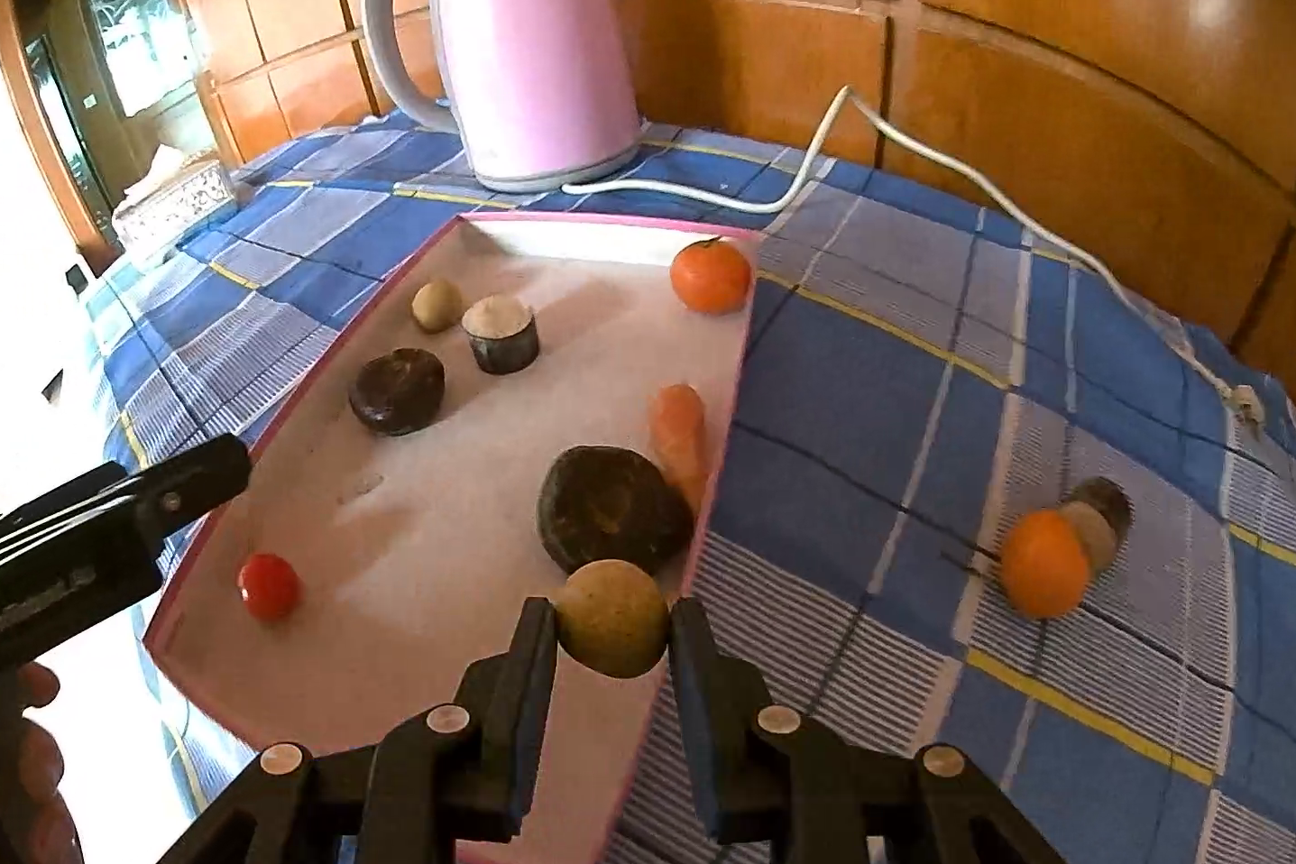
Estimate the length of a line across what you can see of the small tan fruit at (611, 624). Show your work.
Actual span ≈ 2.5 cm
Edge pixels: (611, 560), (611, 675)
Span in the image = 675 − 560 = 115 px
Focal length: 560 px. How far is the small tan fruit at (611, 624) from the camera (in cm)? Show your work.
Distance from the camera = focal length × actual span ÷ span in the image = 560 × 2.5 ÷ 115 = 12.2 cm
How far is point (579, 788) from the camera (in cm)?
14.4
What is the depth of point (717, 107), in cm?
44.0
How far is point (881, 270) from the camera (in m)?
0.294
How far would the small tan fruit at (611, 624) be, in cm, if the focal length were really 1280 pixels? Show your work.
Distance from the camera = focal length × actual span ÷ span in the image = 1280 × 2.5 ÷ 115 = 27.8 cm
